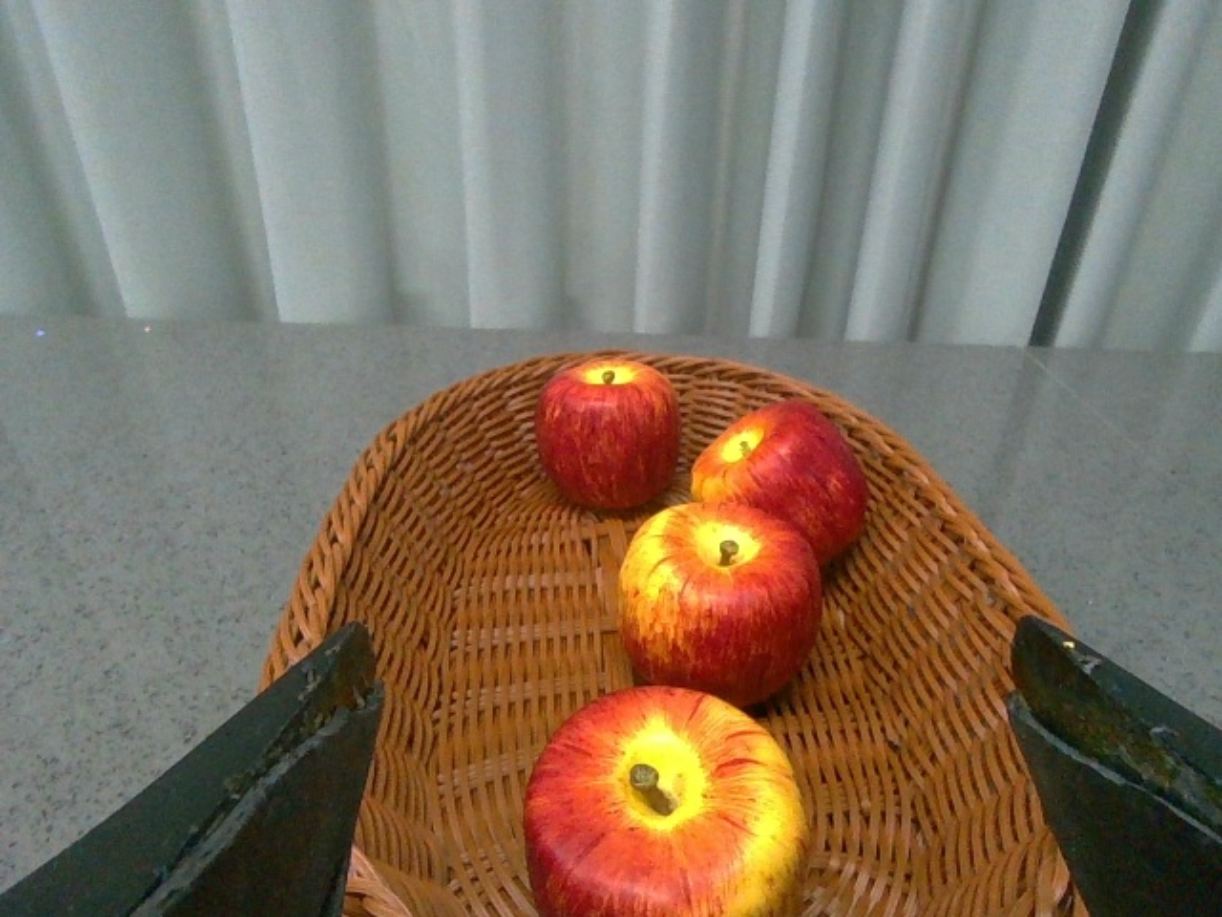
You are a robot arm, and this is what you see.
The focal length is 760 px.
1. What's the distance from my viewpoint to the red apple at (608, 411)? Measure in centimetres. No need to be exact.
That's 34 cm.
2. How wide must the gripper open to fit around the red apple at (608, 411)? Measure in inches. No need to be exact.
It measures about 3 in.
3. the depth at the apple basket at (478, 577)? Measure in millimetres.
Roughly 338 mm.
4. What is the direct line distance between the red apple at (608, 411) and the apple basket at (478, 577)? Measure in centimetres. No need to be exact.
Somewhere around 9 cm.
